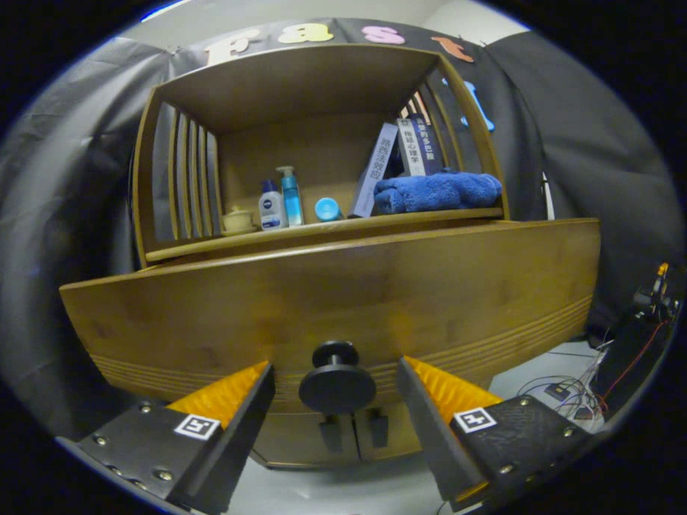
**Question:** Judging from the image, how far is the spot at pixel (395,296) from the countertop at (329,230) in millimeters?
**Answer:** 172 mm.

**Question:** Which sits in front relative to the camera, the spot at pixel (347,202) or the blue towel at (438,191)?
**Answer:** The blue towel at (438,191).

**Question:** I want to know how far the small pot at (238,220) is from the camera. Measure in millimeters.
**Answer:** 519 mm.

